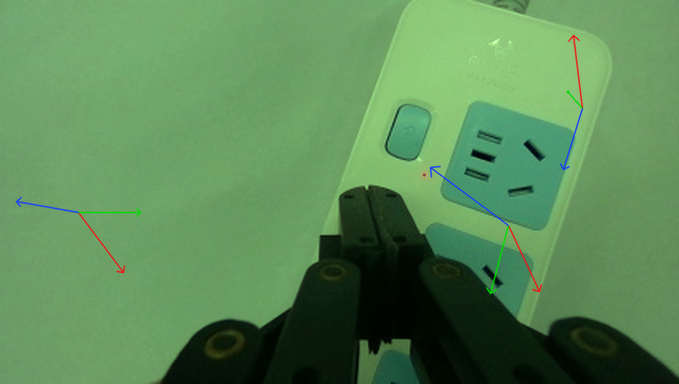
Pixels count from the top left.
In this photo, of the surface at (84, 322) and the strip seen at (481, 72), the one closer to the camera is the strip seen at (481, 72).
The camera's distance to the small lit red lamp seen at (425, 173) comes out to eleven centimetres.
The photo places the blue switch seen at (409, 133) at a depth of eleven centimetres.
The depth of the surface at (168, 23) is sixteen centimetres.
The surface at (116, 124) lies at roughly sixteen centimetres from the camera.
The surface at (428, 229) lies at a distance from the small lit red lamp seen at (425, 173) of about two centimetres.
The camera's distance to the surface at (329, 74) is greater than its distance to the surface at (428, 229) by four centimetres.
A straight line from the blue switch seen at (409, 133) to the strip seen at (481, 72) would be three centimetres long.
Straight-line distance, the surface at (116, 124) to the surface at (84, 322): nine centimetres.
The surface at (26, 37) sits sixteen centimetres from the camera.
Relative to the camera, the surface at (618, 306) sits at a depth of thirteen centimetres.
